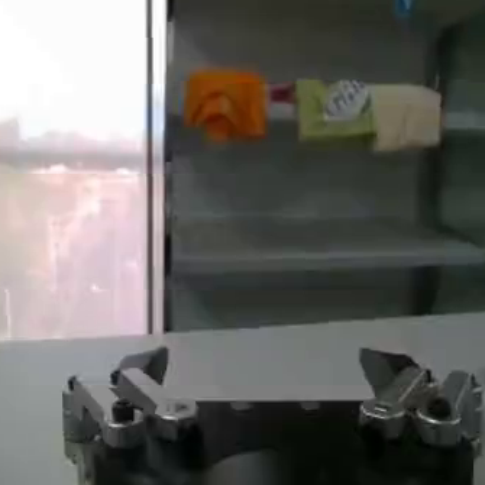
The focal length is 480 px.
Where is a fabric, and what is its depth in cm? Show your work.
Location: (225, 102)
Endpoints: (186, 105), (265, 105)
Span in pixels = 265 - 186 = 79 px
Physical span ~ 17.9 cm
Depth = focal length * physical span / span in pixels = 480 * 17.9 / 79 = 108.8 cm
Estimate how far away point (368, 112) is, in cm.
114.5
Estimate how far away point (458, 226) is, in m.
1.564
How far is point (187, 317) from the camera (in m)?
1.530
